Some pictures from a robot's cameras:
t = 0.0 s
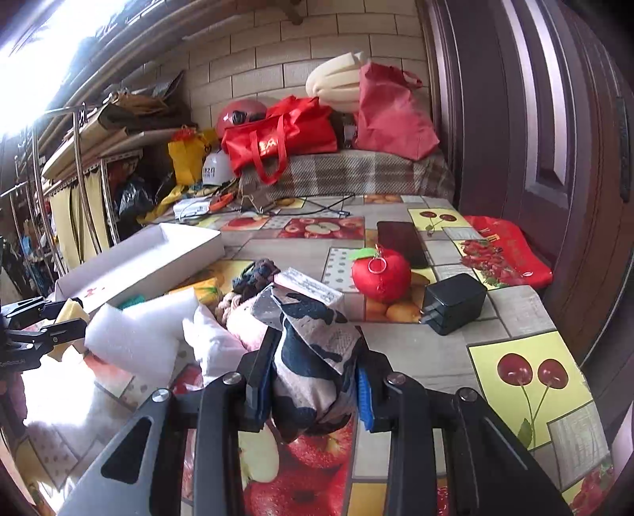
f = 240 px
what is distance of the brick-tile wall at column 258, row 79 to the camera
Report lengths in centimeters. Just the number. 88.6
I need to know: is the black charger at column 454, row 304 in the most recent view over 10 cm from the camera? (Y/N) Y
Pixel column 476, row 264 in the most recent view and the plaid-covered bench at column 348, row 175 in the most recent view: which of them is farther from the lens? plaid-covered bench at column 348, row 175 in the most recent view
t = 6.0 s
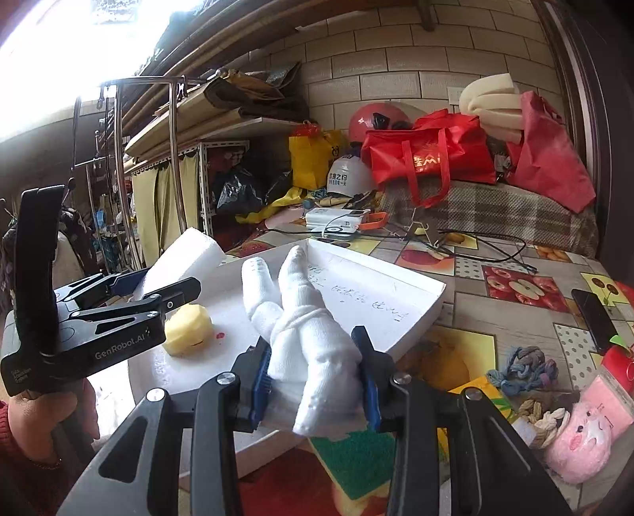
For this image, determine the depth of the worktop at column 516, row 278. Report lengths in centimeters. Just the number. 30.7
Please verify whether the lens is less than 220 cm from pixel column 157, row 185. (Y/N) Y
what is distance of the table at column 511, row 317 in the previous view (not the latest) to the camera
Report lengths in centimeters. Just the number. 20.1
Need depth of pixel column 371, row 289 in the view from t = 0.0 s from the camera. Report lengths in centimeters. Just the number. 25.1
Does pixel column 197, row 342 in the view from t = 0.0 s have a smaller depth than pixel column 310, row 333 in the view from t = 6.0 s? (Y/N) N
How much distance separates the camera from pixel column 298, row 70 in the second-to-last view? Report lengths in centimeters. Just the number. 84.2
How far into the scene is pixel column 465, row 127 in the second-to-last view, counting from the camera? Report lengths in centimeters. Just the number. 54.3
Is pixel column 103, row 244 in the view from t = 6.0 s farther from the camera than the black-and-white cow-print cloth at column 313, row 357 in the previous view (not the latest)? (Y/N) Y
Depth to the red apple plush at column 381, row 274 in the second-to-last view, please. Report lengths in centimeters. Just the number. 24.3
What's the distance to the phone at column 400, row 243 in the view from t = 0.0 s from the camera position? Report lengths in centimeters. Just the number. 37.8
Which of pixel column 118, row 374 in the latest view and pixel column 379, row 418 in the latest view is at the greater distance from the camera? pixel column 118, row 374 in the latest view
